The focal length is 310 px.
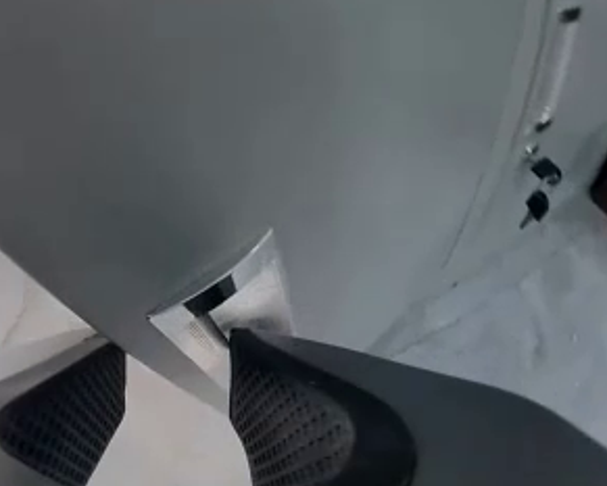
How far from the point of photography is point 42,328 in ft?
1.383

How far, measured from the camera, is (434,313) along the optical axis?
1.385ft

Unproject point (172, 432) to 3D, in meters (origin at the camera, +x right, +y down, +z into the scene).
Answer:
(-0.142, 0.242, 0.353)

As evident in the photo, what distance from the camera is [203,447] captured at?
346 millimetres

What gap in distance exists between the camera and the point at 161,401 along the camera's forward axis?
372 millimetres

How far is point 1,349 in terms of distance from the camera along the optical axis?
0.393 meters

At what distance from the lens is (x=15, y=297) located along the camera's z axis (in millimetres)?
422

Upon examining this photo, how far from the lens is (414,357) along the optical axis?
396mm

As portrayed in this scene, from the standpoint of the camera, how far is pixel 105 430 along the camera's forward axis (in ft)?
0.280

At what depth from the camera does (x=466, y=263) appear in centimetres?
38.9
